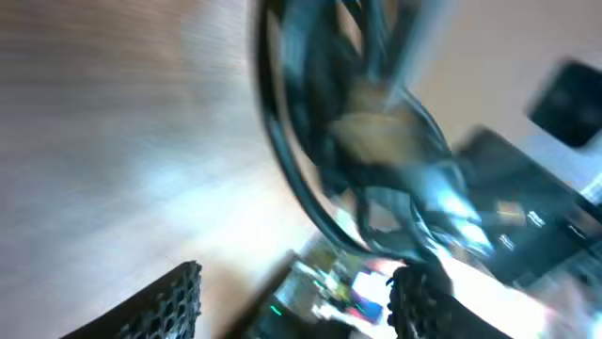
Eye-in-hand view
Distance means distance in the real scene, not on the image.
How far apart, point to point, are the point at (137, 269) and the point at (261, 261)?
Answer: Looks like 18.6 cm.
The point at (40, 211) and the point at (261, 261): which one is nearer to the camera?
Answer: Looks like the point at (40, 211).
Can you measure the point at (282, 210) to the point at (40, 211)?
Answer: Estimated: 24.0 cm.
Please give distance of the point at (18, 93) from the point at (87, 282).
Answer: About 9.5 cm apart.
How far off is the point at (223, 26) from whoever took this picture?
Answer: The point at (223, 26) sits about 15.2 cm away.
